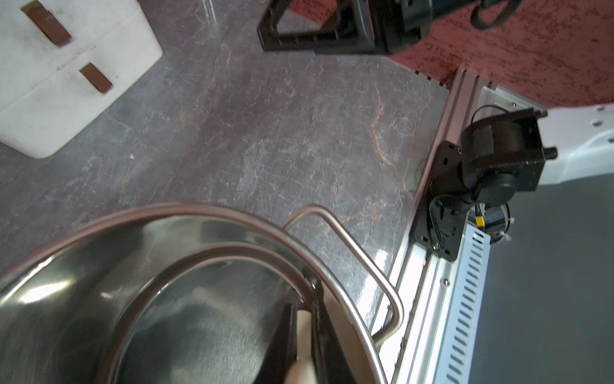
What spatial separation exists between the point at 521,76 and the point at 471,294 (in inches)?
17.60

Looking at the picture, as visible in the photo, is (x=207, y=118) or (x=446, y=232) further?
(x=207, y=118)

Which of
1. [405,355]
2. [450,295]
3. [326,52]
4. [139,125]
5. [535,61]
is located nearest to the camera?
[326,52]

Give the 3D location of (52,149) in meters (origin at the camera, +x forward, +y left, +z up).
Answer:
(0.325, 0.381, 0.058)

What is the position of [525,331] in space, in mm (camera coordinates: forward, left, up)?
(301, -310, -185)

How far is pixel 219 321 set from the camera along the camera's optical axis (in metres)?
0.269

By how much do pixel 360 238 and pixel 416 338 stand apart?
139 millimetres

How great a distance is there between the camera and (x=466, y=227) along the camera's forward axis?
35.0 cm

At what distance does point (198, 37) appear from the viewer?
1.470 ft

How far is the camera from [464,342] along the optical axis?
0.953 ft

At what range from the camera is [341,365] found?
0.061 meters

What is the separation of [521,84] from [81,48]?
79.8 cm

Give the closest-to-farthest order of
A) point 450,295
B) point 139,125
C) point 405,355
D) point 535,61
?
point 405,355 < point 450,295 < point 139,125 < point 535,61

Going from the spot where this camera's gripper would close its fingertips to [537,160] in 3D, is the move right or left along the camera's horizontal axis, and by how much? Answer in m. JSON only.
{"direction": "right", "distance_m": 0.226}

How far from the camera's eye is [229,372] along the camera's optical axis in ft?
0.829

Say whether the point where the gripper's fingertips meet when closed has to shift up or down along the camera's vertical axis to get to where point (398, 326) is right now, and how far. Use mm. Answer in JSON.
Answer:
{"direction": "down", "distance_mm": 31}

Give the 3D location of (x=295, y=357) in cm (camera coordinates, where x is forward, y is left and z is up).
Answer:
(7.1, 0.3, -5.2)

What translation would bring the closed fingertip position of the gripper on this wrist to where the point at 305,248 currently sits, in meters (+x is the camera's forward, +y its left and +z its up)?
(0.055, 0.000, 0.012)

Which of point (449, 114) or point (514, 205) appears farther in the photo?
point (449, 114)

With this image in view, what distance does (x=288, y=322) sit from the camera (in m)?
0.080

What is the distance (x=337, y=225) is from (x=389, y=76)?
1.406ft

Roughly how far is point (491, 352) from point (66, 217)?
0.607 meters

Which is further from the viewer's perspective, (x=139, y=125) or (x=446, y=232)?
(x=139, y=125)

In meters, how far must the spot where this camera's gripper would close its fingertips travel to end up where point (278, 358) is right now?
0.033

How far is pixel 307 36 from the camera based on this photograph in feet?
0.430

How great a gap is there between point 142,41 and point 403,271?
0.557 m

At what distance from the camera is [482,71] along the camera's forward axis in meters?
0.479
